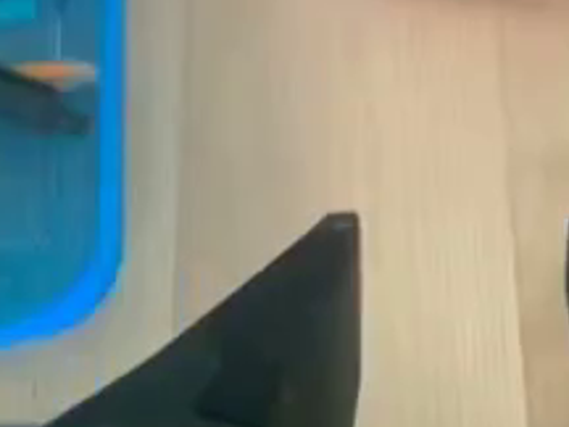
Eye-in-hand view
Prompt: Give me the range from the camera to point (417, 283). I need it in millimeters. Return JSON.
Response: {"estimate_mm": 229}

Prompt: Give me the range from the camera to point (22, 141). I need it in millimeters. Return JSON.
Response: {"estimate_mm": 239}

Prompt: Give me the range from the camera to point (30, 336). I need it in millimeters. Return JSON.
Response: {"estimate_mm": 195}

Prompt: Give me the range from the camera to point (533, 214). I need it in millimeters. Return JSON.
Response: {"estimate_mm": 231}

Prompt: Give me the range from the camera to point (64, 114). I need it in millimeters. Return JSON.
Response: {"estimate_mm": 230}

Prompt: Give me the range from the camera to point (206, 101). I need it in millimeters. Return JSON.
Response: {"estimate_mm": 241}

Prompt: In this image, is point (90, 162) over 600 millimetres away from the camera? Return JSON.
Response: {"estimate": false}

Prompt: How far is point (417, 283) away from point (22, 141) in millimeters? Return JSON.
Response: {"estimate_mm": 113}

